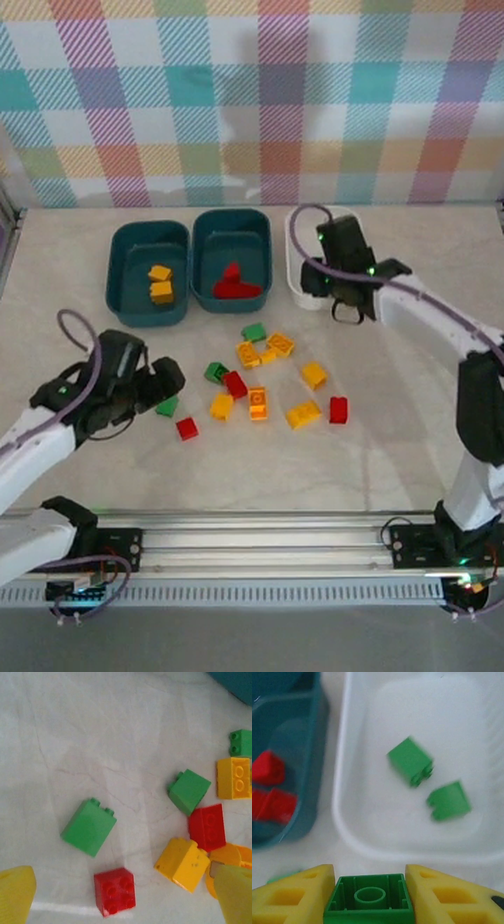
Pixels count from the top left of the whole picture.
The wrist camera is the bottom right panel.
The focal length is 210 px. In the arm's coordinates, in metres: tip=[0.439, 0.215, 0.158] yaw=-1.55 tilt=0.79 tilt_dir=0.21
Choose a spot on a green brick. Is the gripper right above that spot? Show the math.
Green brick: at (368, 897)
Going straight down, the gripper lands at: (369, 875)
Error right in the image ≈ 0.002 m
Error up in the image ≈ -0.008 m
Image right, in the arm's axes = (cos(yaw), sin(yaw)) = (cos(-1.55), sin(-1.55)) = (0.021, -1.000)
Image up, in the arm's axes = (-sin(yaw), cos(yaw)) = (1.000, 0.021)
Move = error right * image right + error up * image up = 0.002 * (0.021, -1.000) + (-0.008) * (1.000, 0.021) = (-0.008, -0.002) m
Target = tip + move = (0.439, 0.215) + (-0.008, -0.002) = (0.431, 0.213) m
Distance to move = sqrt((-0.008)^2 + (-0.002)^2) = 0.008 m
Lined up (within 0.02 m)? 0.008 < 0.02, so yes
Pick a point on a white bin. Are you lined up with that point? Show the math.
White bin: at (339, 790)
Going straight down, the gripper lands at: (369, 875)
Error right in the image ≈ -0.040 m
Error up in the image ≈ 0.069 m
Image right, in the arm's axes = (cos(yaw), sin(yaw)) = (cos(-1.55), sin(-1.55)) = (0.021, -1.000)
Image up, in the arm's axes = (-sin(yaw), cos(yaw)) = (1.000, 0.021)
Move = error right * image right + error up * image up = -0.040 * (0.021, -1.000) + 0.069 * (1.000, 0.021) = (0.068, 0.041) m
Target = tip + move = (0.439, 0.215) + (0.068, 0.041) = (0.507, 0.256) m
Distance to move = sqrt(0.068^2 + 0.041^2) = 0.079 m
Lined up (within 0.02 m)? 0.079 >= 0.02, so no
